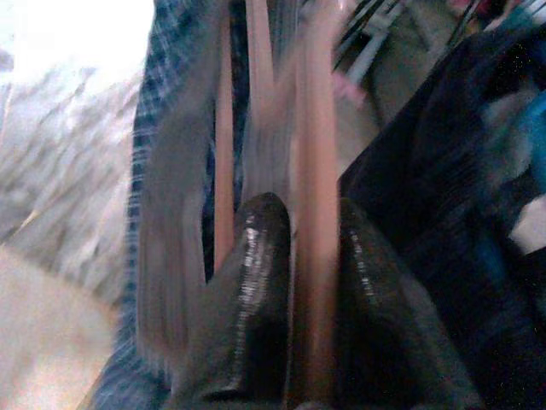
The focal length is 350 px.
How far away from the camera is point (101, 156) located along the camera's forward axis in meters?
0.893

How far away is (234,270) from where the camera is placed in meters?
0.062

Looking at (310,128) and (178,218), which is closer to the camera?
(310,128)

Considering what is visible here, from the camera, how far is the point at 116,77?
104.8 centimetres

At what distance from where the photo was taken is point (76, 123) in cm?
91.2

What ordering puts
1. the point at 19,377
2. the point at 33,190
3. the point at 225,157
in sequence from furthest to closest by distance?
the point at 33,190 → the point at 19,377 → the point at 225,157

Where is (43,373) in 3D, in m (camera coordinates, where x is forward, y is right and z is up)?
(0.634, -0.421, -0.314)

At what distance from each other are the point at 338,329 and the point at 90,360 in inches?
30.14

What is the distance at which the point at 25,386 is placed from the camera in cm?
61.6

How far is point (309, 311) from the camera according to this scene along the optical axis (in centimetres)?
6.6

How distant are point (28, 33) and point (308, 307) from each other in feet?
4.202

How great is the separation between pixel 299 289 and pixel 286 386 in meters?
0.017

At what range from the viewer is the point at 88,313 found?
0.709 metres

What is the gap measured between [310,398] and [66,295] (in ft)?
2.602

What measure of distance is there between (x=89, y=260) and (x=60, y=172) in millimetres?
238

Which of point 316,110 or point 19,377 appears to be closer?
point 316,110

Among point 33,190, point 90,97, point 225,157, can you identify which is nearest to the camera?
point 225,157

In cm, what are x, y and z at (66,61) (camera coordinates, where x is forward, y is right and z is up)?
(100.6, -60.3, 41.1)

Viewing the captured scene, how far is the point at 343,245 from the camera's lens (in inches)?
2.66

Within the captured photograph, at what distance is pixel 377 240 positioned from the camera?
6.9 cm

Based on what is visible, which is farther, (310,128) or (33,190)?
(33,190)

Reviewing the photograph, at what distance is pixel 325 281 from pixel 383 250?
1.3 centimetres

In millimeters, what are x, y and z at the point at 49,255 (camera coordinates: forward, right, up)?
(734, -477, -114)
